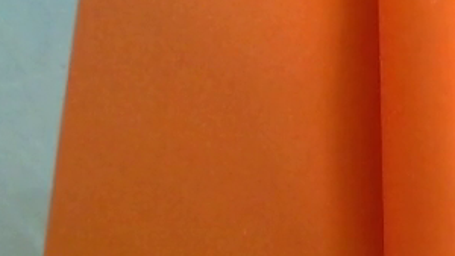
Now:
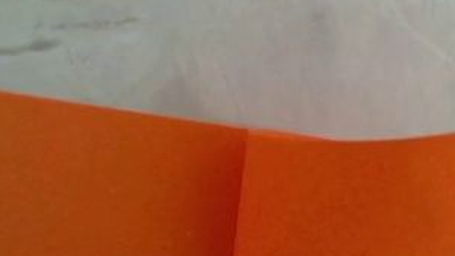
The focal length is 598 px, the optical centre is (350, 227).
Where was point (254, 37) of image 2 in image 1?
out of view
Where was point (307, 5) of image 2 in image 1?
out of view
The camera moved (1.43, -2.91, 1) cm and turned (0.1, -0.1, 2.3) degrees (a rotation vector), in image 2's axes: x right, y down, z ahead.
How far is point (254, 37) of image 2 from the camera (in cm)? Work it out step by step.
In image 1: out of view, so can't triangulate
Depth ≈ 6.6 cm
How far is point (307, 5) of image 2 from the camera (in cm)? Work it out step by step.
In image 1: out of view, so can't triangulate
Depth ≈ 6.9 cm
